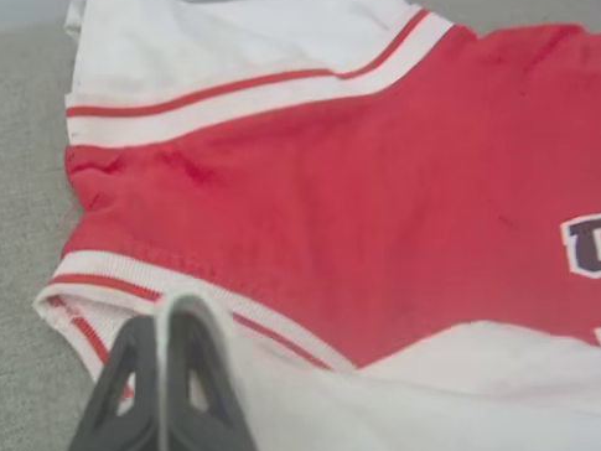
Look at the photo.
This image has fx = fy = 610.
the depth at the spot at pixel x=335, y=268? Use a full sentence.
Answer: Along the camera's viewing axis, the spot at pixel x=335, y=268 is 18.8 centimeters out.
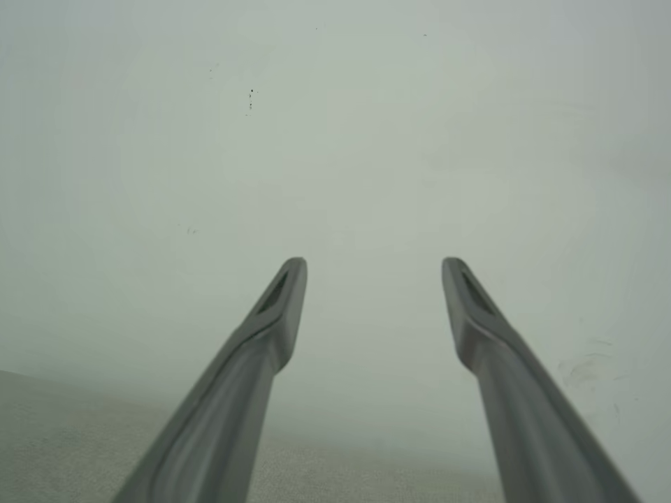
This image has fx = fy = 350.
the depth at the wall at x=133, y=175? Use a full sentence.
Answer: Along the camera's viewing axis, the wall at x=133, y=175 is 70.1 centimeters out.
